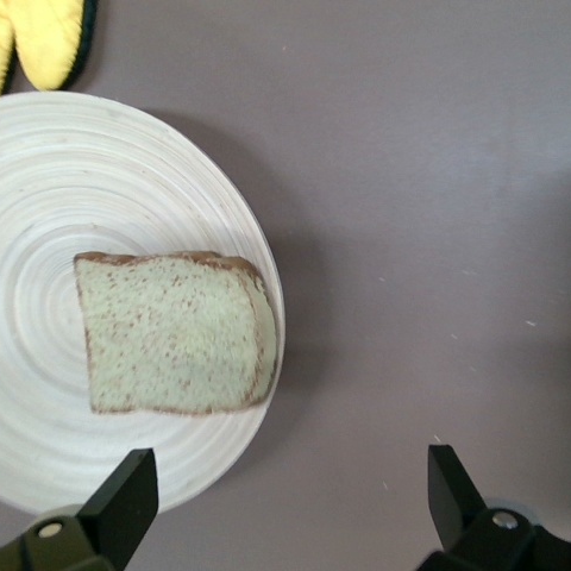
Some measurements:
Right now, the bread is 6.8 inches from the gripper tips.
The left/right gap between the gripper fingers and the plate at (x=51, y=177) measures 7.0 inches left.
Looking through the camera, the plate at (x=51, y=177) is about 12.7 inches away.
